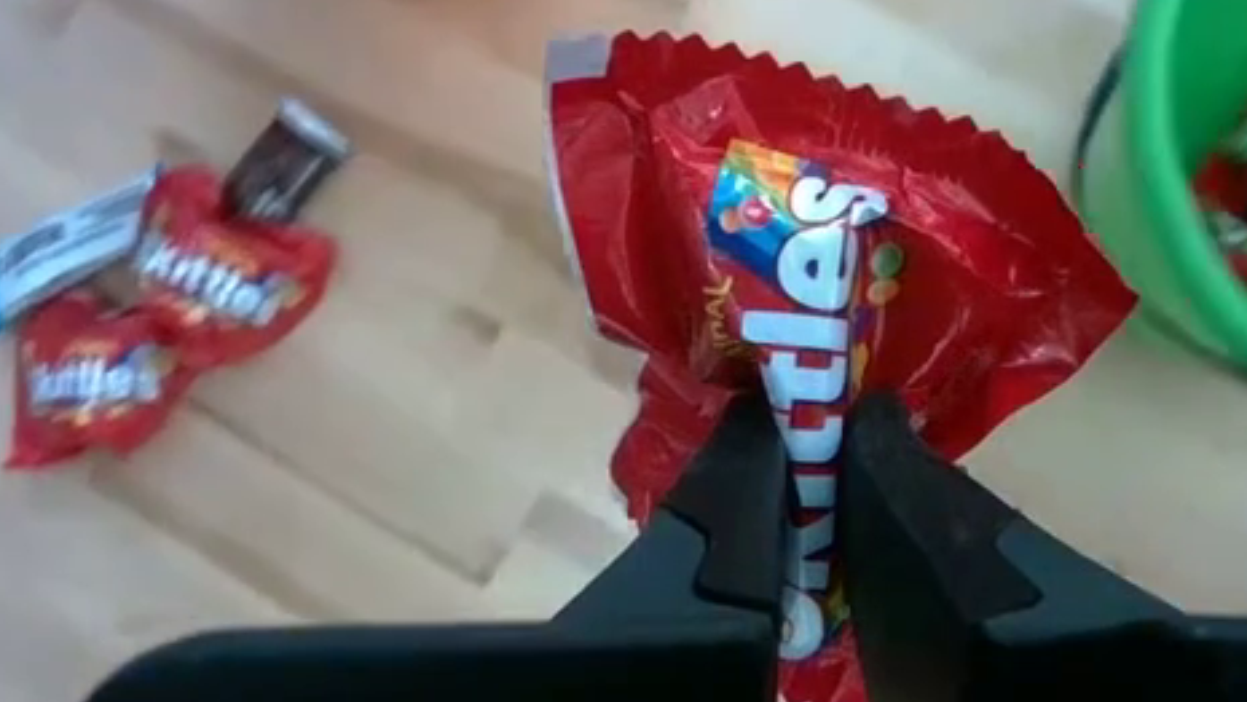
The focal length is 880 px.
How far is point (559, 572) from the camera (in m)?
0.320
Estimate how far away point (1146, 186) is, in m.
0.197
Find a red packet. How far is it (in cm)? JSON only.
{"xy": [103, 379], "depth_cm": 30.9}
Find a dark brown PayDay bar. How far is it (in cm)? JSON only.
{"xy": [301, 148], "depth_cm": 33.4}
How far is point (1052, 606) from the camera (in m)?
0.060
